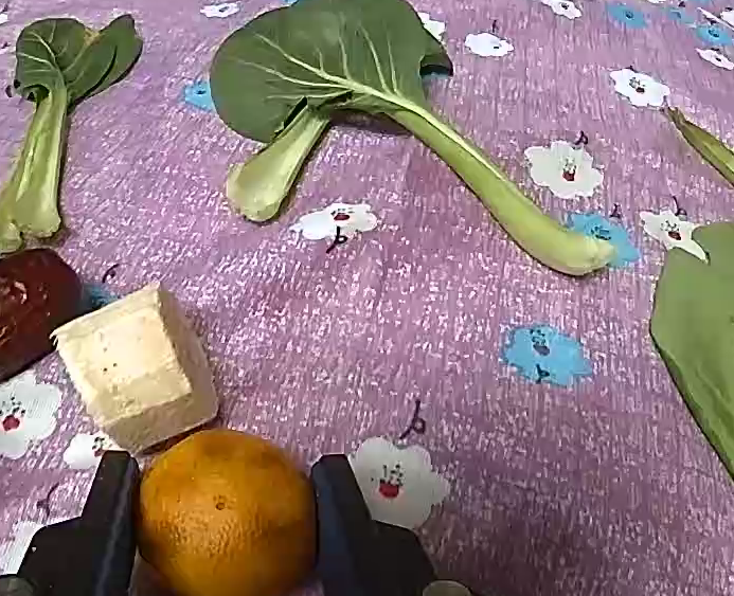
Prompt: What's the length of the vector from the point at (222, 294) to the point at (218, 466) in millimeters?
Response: Approximately 67 millimetres

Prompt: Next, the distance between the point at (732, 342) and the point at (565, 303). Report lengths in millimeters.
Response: Approximately 49 millimetres

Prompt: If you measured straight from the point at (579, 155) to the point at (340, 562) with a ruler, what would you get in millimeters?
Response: Approximately 171 millimetres

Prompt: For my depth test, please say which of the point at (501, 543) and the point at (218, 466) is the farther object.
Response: The point at (501, 543)

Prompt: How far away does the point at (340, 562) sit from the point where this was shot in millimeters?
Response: Approximately 94 millimetres

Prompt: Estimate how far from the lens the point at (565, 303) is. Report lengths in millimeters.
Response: Approximately 173 millimetres

